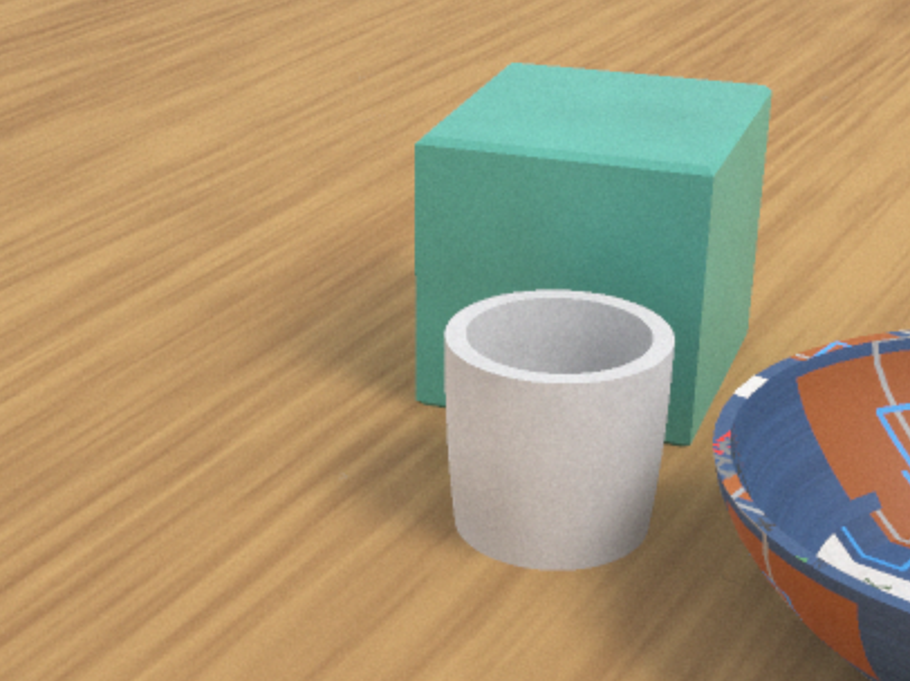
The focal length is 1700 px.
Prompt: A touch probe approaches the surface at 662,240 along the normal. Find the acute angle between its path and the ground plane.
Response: About 0°.

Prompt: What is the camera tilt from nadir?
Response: About 66°.

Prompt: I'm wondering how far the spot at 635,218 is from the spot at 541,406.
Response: About 5.0 centimeters.

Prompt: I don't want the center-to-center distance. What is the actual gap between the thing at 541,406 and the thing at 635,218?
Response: About 1.3 centimeters.

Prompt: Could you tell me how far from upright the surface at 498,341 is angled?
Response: About 1°.

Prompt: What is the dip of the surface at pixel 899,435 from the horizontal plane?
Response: About 54°.

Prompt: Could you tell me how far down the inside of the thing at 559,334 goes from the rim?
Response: About 3.0 centimeters.

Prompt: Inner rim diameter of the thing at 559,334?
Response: About 2.9 centimeters.

